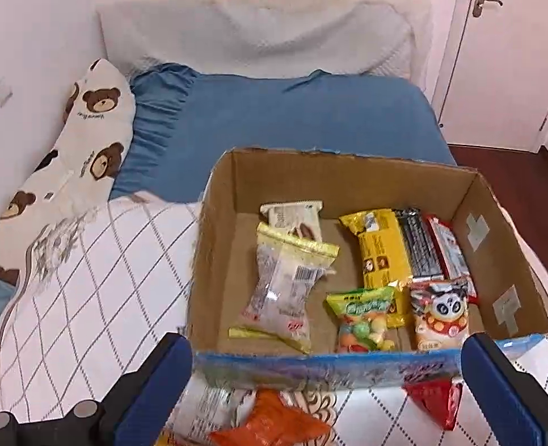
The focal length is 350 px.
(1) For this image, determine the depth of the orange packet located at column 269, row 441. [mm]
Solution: Roughly 265 mm
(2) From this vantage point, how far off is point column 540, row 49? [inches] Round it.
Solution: Roughly 49 in
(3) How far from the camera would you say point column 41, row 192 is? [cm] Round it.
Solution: Roughly 91 cm
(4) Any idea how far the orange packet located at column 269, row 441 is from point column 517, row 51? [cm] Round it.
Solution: Roughly 198 cm
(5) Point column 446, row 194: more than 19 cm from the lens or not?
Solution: Yes
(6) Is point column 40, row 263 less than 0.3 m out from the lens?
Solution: No
